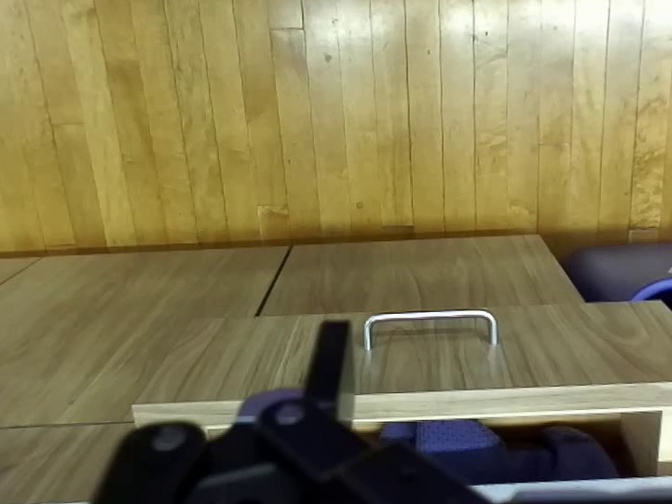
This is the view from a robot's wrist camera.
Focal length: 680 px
Relative to the camera, is the spot at pixel 155,407 farther off than the spot at pixel 292,326?
Answer:
no
Relative to the camera, is the spot at pixel 497,252 farther off than the spot at pixel 171,251?
Answer:
no
Relative to the camera, is the spot at pixel 157,32 farther off than the spot at pixel 224,395?
Answer:
yes
Depth estimate for the spot at pixel 245,325, please. Reply in plain English.
Answer:
Estimated at 24.4 in.
The spot at pixel 245,325 to the spot at pixel 292,326, how far? Reply in plain English.
Answer:
Straight line: 1.7 in.
Measure the straight-line distance from the spot at pixel 171,251 to the spot at pixel 497,252. Reply in plain English.
Answer:
roughly 22.7 in
Give me the direct distance from the spot at pixel 224,395 to the spot at pixel 155,407. Reply in plain English.
Answer:
Approximately 1.9 in.
